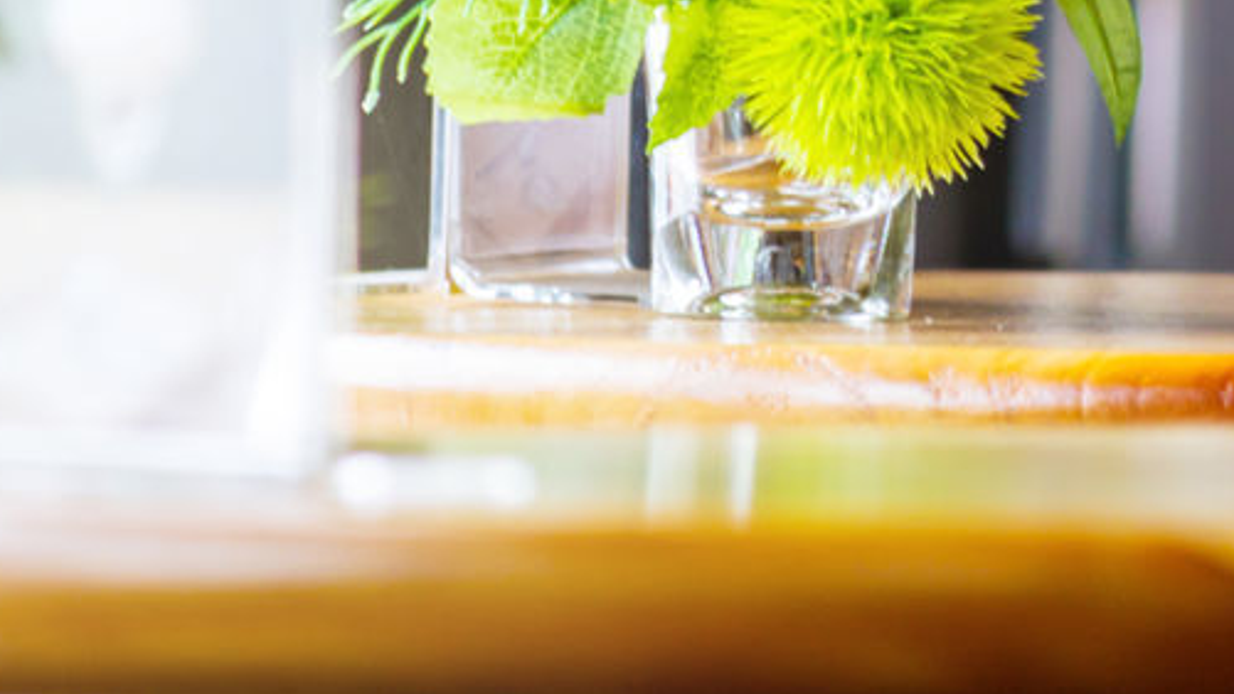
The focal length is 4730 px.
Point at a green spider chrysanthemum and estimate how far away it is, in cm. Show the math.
Pixel: (885, 50)
Edge pixels: (730, 84), (1033, 18)
Span in pixels = sqrt((1033 - 730)^2 + (84 - 18)^2) = 310 px
Physical span: about 6.3 cm
Depth = focal length * physical span / span in pixels = 4730 * 6.3 / 310 = 96.1 cm
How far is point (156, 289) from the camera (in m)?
0.74
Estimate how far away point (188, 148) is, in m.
0.74
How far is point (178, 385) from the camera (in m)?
0.74
